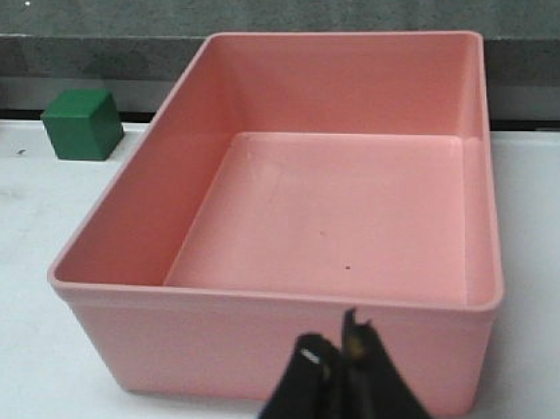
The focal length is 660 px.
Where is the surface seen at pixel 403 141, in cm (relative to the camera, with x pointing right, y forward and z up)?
(11.5, 60.4, 6.3)

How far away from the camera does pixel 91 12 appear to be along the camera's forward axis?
67.8 cm

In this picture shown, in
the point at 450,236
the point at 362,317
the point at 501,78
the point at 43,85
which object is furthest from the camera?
the point at 43,85

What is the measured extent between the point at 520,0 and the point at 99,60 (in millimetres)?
401

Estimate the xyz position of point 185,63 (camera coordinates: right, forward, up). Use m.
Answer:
(-0.088, 0.629, 0.138)

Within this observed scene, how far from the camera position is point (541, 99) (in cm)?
58.6

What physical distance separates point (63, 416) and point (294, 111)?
13.00 inches

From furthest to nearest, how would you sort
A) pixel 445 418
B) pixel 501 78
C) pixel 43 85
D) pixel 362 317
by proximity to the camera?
1. pixel 43 85
2. pixel 501 78
3. pixel 445 418
4. pixel 362 317

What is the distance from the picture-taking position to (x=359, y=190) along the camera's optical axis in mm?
552

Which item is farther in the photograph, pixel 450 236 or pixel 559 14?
pixel 559 14

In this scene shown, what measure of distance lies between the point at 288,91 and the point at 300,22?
0.224ft

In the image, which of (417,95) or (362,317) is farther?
(417,95)

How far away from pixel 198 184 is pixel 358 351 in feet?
1.519

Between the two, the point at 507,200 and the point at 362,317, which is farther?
the point at 507,200

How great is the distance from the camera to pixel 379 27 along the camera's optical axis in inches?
23.18

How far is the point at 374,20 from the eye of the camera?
59.9 cm

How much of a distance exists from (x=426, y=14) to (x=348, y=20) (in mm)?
72

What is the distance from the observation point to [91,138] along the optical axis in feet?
2.038

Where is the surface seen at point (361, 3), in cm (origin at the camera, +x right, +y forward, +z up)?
(7.9, 63.5, 20.0)

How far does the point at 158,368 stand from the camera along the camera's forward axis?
0.400 metres

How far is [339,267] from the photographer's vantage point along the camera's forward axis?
484 millimetres

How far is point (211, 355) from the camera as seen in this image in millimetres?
379

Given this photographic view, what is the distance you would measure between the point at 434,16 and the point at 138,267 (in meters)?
0.348
